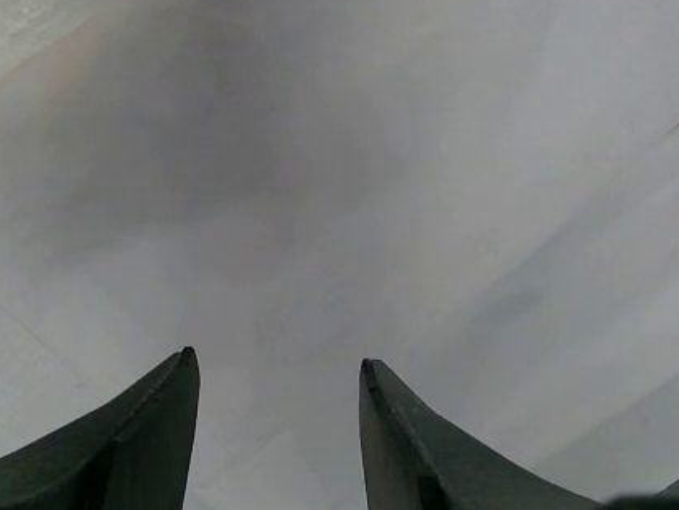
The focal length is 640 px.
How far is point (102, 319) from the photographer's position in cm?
19.4

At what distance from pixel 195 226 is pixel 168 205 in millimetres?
10

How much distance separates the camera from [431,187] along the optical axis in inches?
8.28

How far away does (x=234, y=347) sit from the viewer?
212mm

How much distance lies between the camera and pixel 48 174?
0.173 metres

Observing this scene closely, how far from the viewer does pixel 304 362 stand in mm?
223

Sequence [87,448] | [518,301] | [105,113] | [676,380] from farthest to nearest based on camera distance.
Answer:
[676,380], [518,301], [105,113], [87,448]

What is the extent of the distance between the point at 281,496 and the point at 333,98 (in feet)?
0.498

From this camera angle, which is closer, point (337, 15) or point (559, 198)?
point (337, 15)

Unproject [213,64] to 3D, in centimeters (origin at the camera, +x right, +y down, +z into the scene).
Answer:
(-3.5, -5.2, 17.6)

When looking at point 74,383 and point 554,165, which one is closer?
point 74,383

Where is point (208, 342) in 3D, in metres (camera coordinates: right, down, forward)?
(-0.044, 0.029, 0.208)

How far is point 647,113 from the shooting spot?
223mm

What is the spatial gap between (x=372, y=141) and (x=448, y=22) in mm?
40

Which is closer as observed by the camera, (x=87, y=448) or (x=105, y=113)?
(x=87, y=448)

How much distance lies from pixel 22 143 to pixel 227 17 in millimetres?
65

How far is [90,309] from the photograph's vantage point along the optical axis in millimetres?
191

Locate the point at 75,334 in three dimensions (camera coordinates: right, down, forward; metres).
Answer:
(-0.082, 0.025, 0.193)

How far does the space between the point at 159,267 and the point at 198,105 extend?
0.050 metres

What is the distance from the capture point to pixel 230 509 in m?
0.239

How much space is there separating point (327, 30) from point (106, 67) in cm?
6.1

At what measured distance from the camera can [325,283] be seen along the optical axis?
0.213 m

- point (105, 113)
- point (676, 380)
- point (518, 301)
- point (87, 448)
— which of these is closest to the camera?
point (87, 448)
